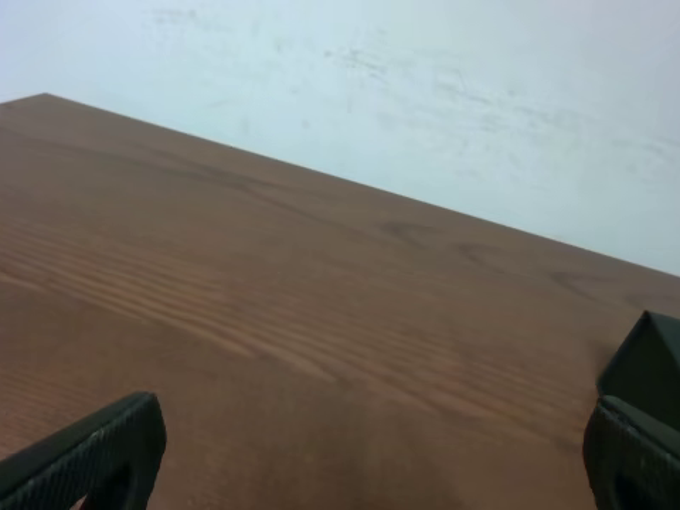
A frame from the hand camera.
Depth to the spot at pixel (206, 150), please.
approx. 61.4 centimeters
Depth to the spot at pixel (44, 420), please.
approx. 26.5 centimeters
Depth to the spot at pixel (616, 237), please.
approx. 59.6 centimeters
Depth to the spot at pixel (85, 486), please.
approx. 7.4 centimeters
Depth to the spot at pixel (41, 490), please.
approx. 6.5 centimeters
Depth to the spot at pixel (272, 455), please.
approx. 27.0 centimeters
